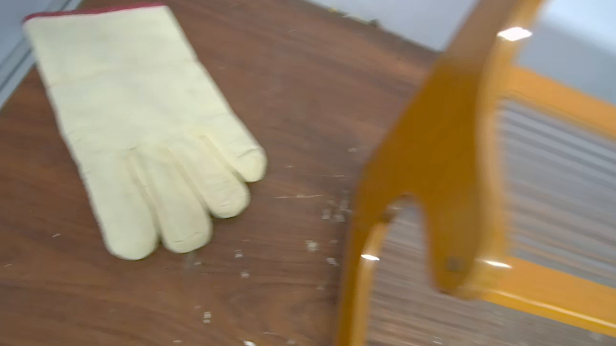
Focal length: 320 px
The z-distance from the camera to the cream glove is 0.275 meters.
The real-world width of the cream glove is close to 0.139 meters.
